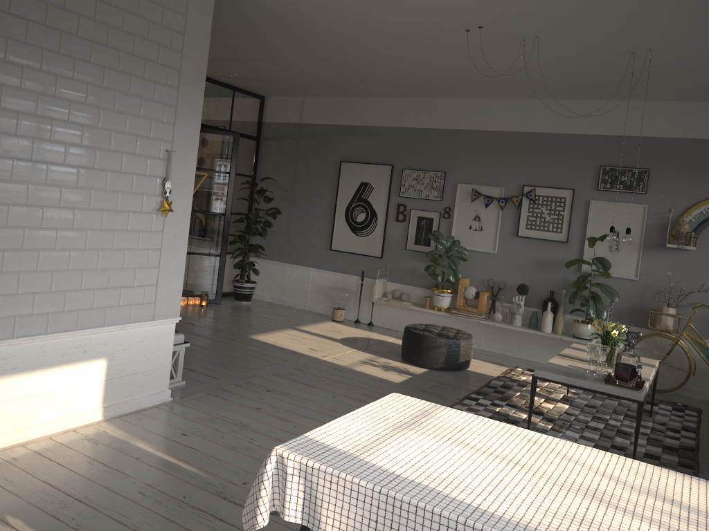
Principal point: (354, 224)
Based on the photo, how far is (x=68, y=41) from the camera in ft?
11.0

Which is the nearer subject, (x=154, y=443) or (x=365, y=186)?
(x=154, y=443)

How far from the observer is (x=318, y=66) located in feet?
21.9

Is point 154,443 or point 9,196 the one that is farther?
point 154,443

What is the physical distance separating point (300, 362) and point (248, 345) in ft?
2.37

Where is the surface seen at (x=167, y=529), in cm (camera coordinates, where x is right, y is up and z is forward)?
(-82, -135, 270)

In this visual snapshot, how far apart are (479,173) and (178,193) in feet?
14.0

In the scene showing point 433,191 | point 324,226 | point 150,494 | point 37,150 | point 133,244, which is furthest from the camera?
point 324,226

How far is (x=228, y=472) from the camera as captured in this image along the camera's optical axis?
3321 mm

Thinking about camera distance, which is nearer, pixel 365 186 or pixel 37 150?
pixel 37 150

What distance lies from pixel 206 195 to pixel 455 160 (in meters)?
3.26

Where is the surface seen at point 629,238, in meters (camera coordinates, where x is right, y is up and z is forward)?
(2.13, -0.12, 4.73)

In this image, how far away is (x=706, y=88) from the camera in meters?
5.71

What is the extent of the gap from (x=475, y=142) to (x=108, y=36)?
192 inches

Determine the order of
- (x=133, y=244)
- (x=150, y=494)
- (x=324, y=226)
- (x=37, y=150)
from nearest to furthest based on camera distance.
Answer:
(x=150, y=494)
(x=37, y=150)
(x=133, y=244)
(x=324, y=226)

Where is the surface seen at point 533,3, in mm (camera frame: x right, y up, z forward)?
(1193, 1468, 4083)

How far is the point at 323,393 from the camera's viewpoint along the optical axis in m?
4.91

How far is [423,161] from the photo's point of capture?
25.6 feet

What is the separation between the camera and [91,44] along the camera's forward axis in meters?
3.48

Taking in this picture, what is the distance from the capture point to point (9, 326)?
325cm

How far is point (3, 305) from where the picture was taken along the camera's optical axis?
126 inches

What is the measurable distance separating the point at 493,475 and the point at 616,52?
164 inches

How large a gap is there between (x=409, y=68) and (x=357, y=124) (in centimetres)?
211
